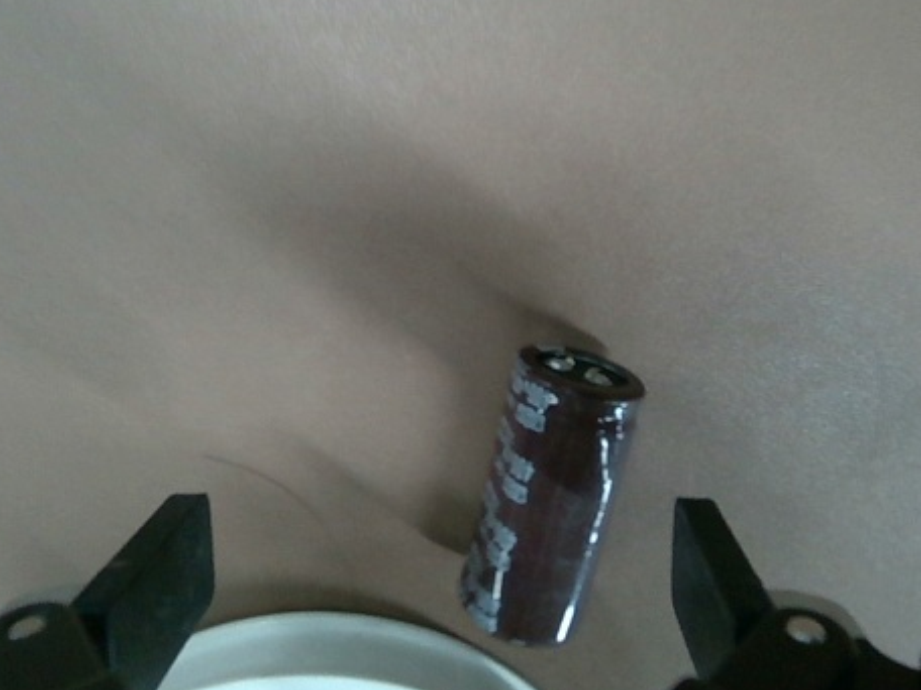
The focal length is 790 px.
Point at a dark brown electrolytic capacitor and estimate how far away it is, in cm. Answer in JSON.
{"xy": [552, 499], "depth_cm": 16.7}
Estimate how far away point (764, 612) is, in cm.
11.3
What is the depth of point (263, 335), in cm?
18.7
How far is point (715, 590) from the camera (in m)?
0.119
